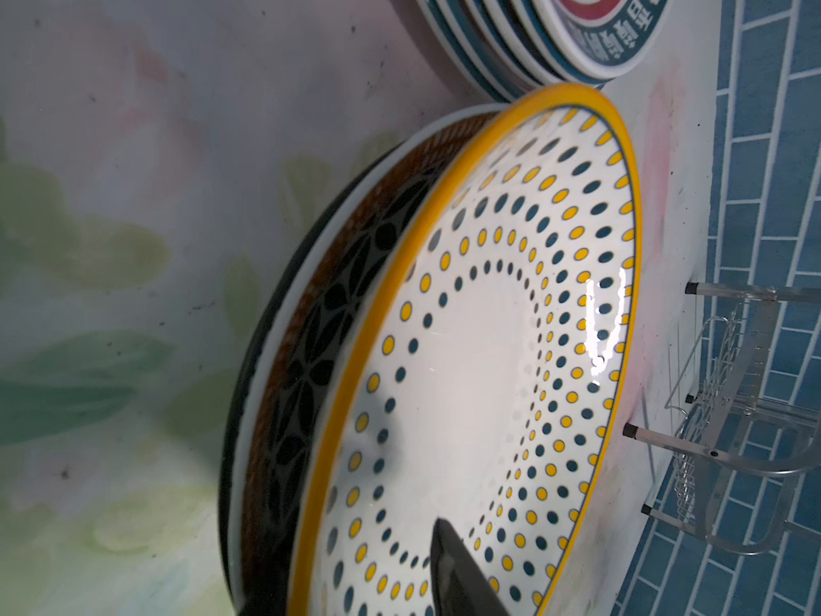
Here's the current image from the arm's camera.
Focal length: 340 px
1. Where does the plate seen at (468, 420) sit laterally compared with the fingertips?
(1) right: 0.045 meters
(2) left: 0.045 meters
1
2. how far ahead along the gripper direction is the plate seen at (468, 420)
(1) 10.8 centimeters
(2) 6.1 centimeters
2
